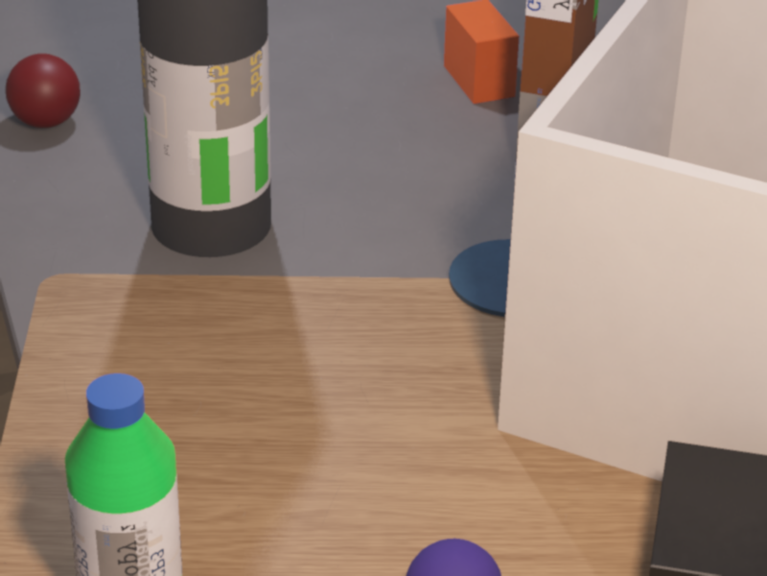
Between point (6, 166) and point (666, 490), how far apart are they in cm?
63.0

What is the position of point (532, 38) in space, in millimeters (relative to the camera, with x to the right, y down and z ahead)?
(108, -179, 1380)

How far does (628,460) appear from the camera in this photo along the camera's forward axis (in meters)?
1.18

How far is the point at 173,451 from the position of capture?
103.3 centimetres

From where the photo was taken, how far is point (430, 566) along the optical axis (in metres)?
1.04

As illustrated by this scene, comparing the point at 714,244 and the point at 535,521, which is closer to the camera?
the point at 714,244

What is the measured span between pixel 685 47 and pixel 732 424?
0.33 m

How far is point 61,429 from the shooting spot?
3.962ft

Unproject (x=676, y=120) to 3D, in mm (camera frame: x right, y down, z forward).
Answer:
(211, -120, 1377)

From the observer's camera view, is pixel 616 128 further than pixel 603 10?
No

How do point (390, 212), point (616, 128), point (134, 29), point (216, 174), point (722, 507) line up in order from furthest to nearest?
point (134, 29) → point (390, 212) → point (216, 174) → point (616, 128) → point (722, 507)

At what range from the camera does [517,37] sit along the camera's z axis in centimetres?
152.6

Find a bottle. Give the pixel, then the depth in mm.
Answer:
[123, 487], 1008 mm

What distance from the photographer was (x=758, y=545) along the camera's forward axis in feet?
3.37

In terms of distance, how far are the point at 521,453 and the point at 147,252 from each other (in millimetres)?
333

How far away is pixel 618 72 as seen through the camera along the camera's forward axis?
120.5 cm

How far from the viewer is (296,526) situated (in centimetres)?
113.9

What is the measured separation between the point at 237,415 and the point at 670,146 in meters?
0.39
